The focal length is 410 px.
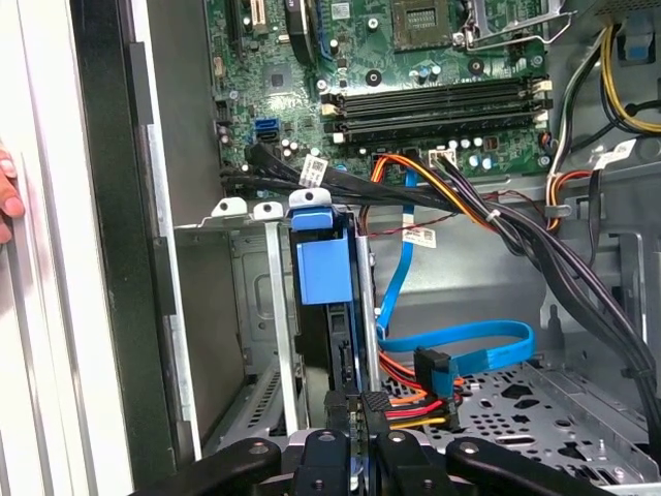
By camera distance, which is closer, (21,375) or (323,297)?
(323,297)

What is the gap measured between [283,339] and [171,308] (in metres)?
0.048

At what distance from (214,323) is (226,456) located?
16.9 centimetres

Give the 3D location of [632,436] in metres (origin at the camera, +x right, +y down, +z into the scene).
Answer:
(0.151, 0.091, 0.201)

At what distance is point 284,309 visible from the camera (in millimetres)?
176

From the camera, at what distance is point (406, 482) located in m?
0.086

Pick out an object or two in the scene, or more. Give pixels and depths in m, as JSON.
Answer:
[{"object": "drive cage", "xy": [243, 311], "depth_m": 0.332}, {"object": "disk", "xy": [331, 311], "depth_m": 0.177}, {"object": "white tag", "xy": [418, 236], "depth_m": 0.264}]

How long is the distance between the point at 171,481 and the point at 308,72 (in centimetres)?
28.3

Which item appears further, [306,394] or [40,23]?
[40,23]

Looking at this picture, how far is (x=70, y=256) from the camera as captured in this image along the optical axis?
0.343 metres

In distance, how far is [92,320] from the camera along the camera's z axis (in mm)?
346

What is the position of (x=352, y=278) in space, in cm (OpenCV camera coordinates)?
(1.1, 1.1, 17.9)

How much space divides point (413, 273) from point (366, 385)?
0.161 m

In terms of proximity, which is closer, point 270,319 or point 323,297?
point 323,297

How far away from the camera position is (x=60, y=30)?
13.06 inches

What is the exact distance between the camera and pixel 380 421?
0.131 metres

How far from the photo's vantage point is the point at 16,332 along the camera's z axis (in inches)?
13.77

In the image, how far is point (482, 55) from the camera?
0.297 meters
